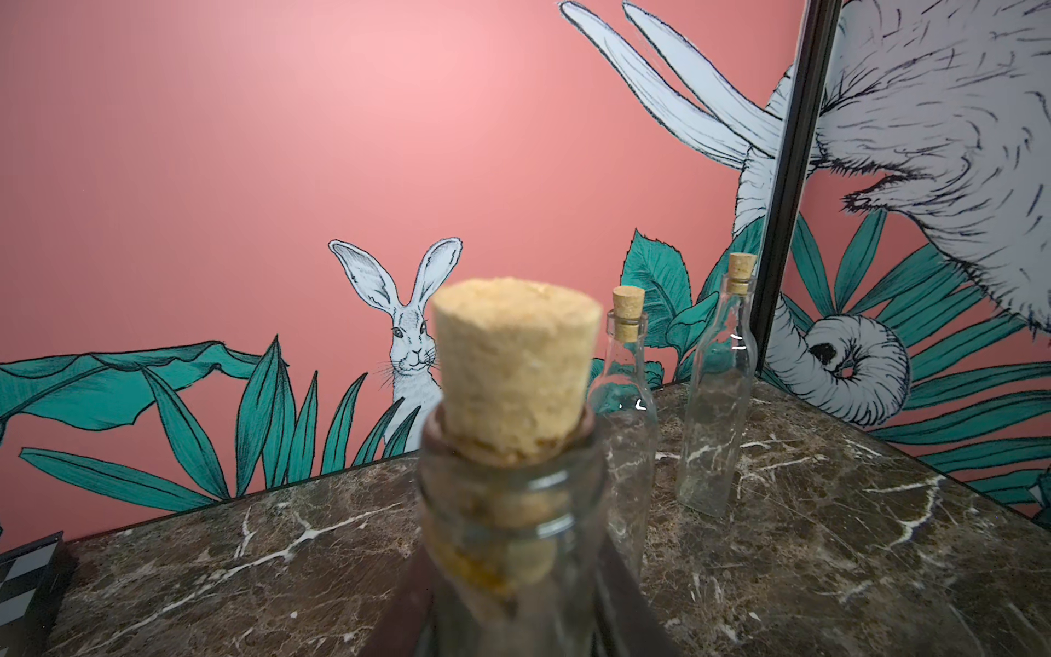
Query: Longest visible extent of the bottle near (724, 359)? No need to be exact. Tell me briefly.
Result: Best guess, 11 inches.
